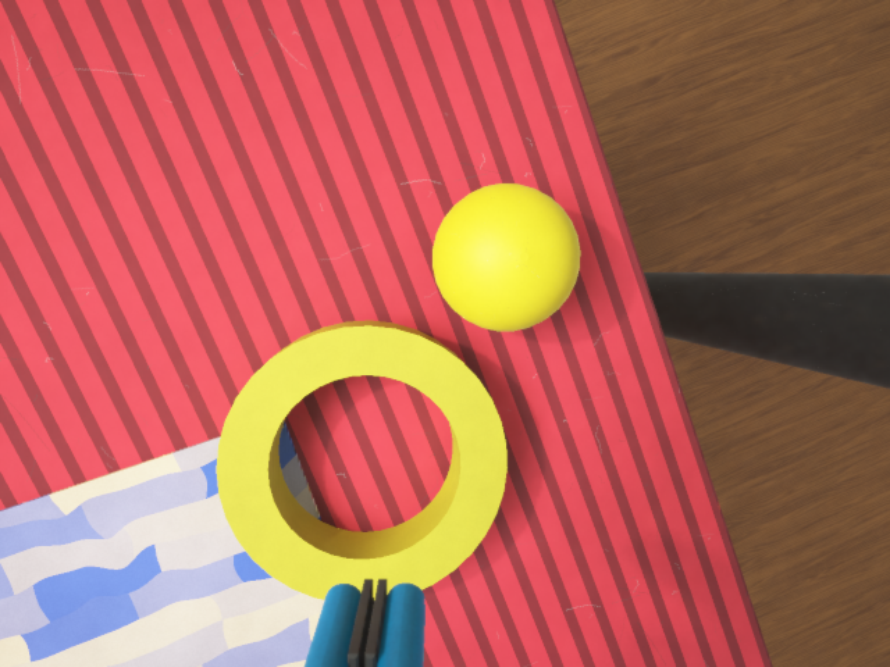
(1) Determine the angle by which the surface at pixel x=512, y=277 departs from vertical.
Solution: 74°
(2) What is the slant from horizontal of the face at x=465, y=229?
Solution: 49°
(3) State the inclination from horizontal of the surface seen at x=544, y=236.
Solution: 22°
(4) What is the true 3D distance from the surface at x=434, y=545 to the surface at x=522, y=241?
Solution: 12.9 cm
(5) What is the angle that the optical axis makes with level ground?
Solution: 81°
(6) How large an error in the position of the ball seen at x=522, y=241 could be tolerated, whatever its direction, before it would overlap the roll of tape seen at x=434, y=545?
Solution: 1.4 cm
